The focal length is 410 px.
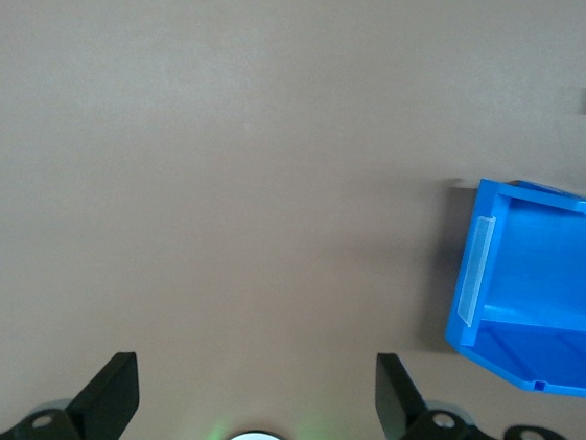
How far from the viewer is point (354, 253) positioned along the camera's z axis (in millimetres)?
594

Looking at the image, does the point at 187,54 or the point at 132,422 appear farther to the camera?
the point at 132,422

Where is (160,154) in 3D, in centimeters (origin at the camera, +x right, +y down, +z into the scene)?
(-18.9, -9.4, 57.3)

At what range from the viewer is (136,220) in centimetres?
59.7

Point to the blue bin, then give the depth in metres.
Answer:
[473,276], 0.536 metres

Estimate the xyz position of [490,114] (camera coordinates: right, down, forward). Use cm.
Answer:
(26.2, -14.0, 54.3)

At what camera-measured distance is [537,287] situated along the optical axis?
582mm

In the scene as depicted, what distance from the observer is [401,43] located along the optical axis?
527mm

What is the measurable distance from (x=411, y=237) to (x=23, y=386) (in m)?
0.689

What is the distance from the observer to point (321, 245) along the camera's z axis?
0.593 meters

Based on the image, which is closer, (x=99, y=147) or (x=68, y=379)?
(x=99, y=147)

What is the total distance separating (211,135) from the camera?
0.564 m

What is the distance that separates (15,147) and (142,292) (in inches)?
11.08

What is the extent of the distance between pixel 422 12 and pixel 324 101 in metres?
0.164

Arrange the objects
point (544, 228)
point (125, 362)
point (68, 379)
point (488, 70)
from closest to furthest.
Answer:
point (125, 362), point (488, 70), point (544, 228), point (68, 379)

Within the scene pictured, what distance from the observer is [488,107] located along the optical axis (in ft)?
1.775

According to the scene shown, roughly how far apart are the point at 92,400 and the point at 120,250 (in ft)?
1.759

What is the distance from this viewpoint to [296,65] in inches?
21.22
